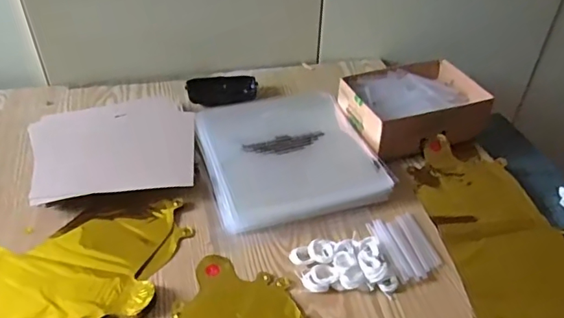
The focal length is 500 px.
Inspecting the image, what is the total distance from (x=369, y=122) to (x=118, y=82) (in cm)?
43.9

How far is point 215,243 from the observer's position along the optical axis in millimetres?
580

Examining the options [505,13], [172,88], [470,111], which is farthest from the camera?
[505,13]

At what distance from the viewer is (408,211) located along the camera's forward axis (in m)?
0.63

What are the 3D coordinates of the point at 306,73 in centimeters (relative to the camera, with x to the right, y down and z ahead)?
(4.5, -15.6, 90.2)

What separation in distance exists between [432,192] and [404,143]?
7.9 cm

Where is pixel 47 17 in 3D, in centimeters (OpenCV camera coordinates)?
(-35.1, -21.1, 74.2)

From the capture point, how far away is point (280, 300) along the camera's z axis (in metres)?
0.52

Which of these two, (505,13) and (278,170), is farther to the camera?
(505,13)

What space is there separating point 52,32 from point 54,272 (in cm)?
40.0

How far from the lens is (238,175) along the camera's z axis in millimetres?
630

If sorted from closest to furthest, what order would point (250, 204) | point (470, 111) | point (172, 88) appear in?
point (250, 204)
point (470, 111)
point (172, 88)

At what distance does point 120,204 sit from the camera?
622 mm

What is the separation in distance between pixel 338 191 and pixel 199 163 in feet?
0.62

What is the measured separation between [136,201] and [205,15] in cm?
36.6

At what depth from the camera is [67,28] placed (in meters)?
0.76

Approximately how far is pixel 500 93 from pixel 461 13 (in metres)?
0.22

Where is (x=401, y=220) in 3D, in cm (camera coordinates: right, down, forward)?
(14.8, 7.6, 61.2)

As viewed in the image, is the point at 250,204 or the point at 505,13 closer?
the point at 250,204

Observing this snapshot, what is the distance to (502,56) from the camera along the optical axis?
1.14m

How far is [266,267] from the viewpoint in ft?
1.81

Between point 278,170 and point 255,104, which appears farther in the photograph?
point 255,104

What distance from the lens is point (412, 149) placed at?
2.285 ft
